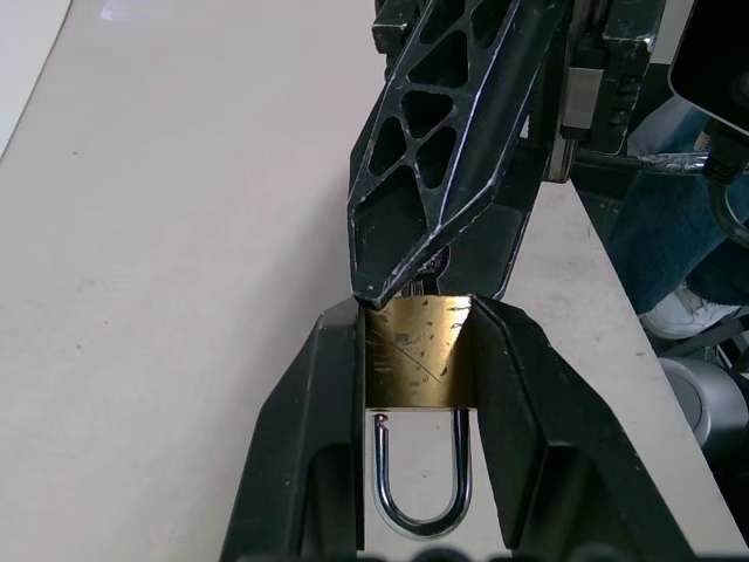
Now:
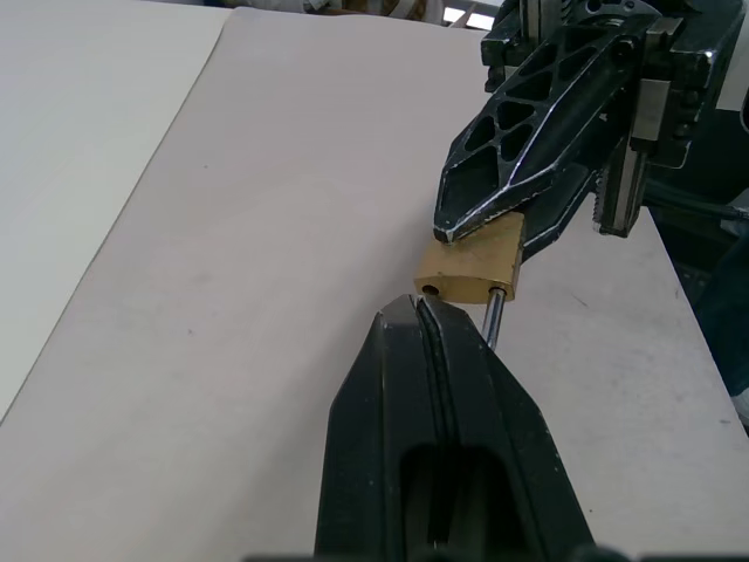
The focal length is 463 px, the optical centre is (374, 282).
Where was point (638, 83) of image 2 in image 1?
moved
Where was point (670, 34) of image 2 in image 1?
moved
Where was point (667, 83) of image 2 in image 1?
moved
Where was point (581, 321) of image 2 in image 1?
hidden
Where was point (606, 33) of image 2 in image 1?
out of view
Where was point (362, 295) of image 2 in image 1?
[272, 279]
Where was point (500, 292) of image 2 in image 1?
moved
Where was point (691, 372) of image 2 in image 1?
[606, 310]
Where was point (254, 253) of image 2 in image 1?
[148, 249]
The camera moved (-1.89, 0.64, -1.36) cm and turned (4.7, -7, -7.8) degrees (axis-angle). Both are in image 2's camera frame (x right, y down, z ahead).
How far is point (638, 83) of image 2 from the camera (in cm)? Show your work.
Same point in image 1: it moved, so can't triangulate
Estimated depth: about 12.3 cm
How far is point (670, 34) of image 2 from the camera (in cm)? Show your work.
Same point in image 1: it moved, so can't triangulate
Estimated depth: about 11.5 cm
